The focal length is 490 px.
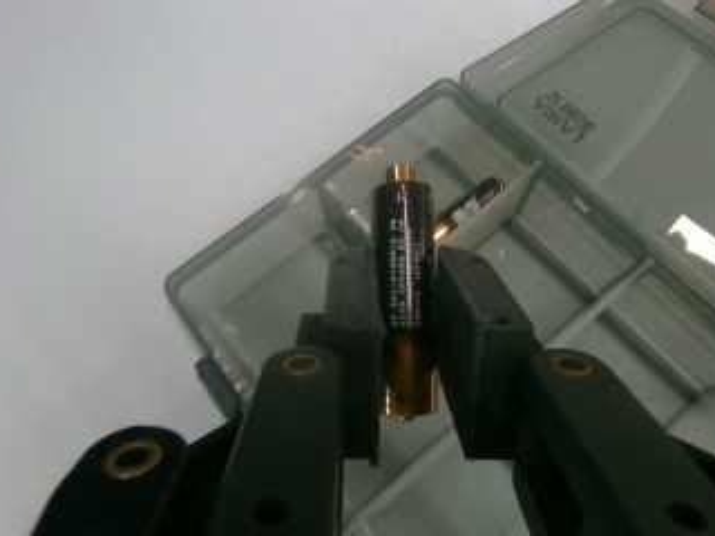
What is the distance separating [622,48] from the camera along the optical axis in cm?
22.4

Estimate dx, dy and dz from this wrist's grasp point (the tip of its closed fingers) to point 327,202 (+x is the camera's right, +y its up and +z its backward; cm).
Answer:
(-2.0, 3.1, -6.7)

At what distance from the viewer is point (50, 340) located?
202mm

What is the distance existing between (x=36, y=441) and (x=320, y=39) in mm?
221

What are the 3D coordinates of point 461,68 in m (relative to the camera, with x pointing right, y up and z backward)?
(0.051, 0.098, -0.236)

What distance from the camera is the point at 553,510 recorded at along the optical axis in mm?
61

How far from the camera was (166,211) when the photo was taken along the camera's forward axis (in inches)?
8.63

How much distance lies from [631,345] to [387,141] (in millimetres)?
122

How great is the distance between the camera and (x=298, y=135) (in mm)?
228

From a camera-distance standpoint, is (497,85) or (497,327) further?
(497,85)

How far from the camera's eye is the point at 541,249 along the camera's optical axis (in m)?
0.20

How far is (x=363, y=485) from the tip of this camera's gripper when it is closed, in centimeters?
9.4

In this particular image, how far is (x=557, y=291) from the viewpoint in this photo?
0.633ft

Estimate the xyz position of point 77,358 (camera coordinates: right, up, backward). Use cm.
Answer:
(-11.5, -3.7, -19.8)

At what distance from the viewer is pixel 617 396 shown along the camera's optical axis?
0.06 m

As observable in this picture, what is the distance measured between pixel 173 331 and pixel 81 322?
0.133ft

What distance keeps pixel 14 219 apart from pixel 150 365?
0.10 metres

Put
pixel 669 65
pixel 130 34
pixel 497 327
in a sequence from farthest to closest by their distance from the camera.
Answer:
pixel 130 34 > pixel 669 65 > pixel 497 327

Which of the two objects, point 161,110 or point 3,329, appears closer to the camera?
point 3,329

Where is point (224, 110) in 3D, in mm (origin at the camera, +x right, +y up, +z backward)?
(-65, 77, -236)

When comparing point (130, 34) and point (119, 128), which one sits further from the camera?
point (130, 34)

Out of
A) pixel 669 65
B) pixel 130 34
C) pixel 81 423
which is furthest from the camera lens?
pixel 130 34

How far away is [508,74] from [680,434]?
151 mm

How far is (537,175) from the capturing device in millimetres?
176

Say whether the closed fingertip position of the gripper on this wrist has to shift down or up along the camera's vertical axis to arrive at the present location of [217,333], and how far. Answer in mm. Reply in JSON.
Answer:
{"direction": "down", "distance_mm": 20}

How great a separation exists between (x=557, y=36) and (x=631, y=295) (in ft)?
0.40

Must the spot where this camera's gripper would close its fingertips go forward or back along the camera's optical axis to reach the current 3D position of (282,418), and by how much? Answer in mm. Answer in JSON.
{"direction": "back", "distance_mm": 54}
